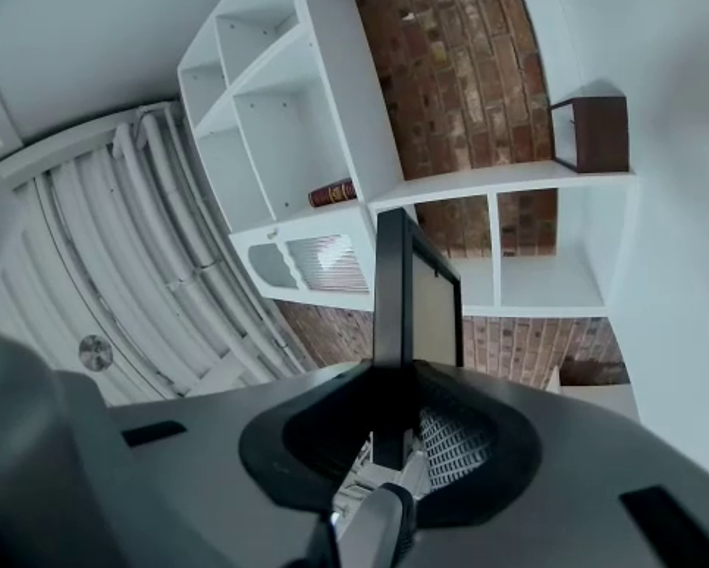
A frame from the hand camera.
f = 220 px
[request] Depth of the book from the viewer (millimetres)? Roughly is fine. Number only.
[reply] 565
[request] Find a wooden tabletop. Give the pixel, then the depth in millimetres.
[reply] Not found
